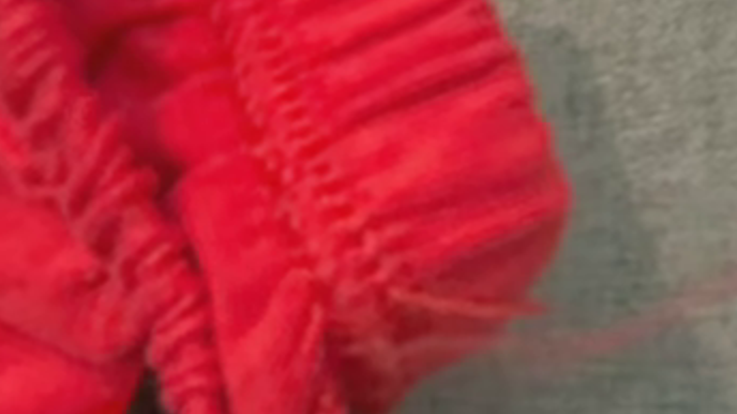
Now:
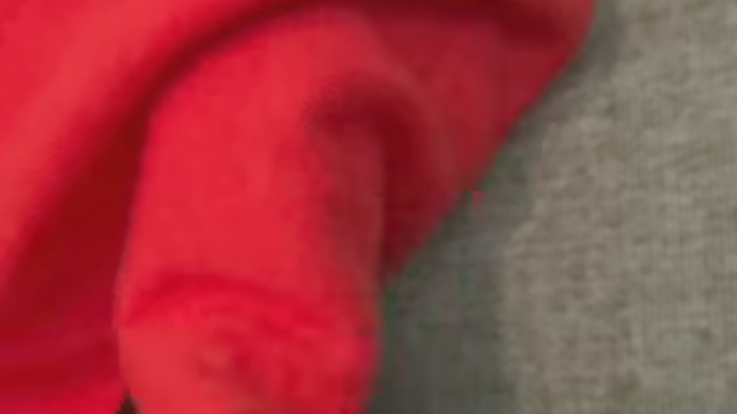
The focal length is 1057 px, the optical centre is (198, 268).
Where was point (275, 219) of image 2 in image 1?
out of view
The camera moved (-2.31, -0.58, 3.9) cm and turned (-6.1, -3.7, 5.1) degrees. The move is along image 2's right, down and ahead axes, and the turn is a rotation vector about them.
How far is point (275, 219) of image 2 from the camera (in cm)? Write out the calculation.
In image 1: out of view, so can't triangulate
Depth: about 8.6 cm
